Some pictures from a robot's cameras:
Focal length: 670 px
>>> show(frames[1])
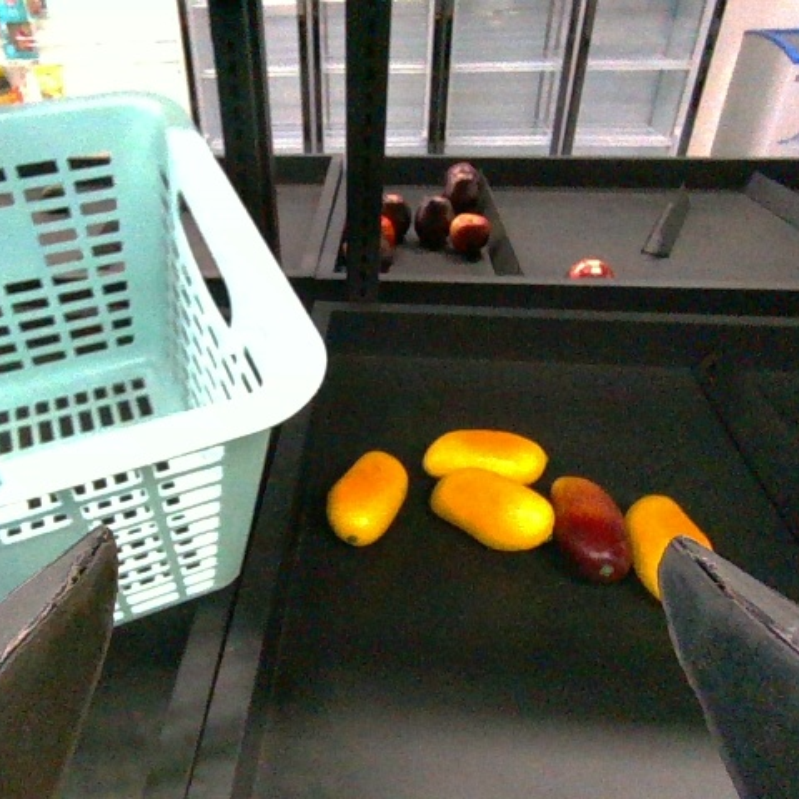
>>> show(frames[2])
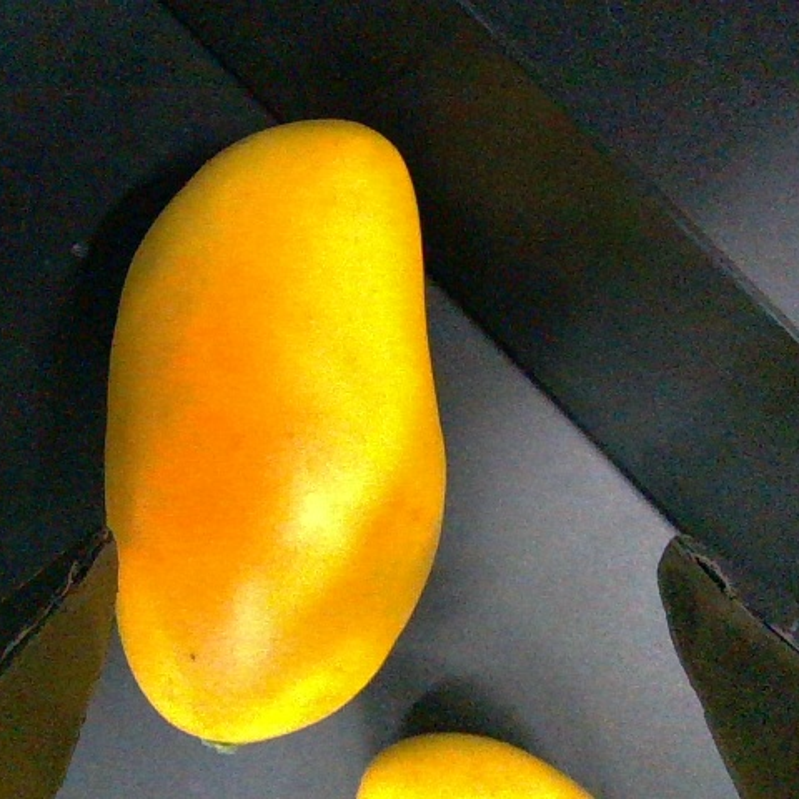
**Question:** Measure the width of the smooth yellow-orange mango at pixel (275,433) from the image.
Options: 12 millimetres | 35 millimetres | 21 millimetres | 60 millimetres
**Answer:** 60 millimetres

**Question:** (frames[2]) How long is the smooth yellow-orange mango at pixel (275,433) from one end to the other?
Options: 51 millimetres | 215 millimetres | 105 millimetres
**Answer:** 105 millimetres

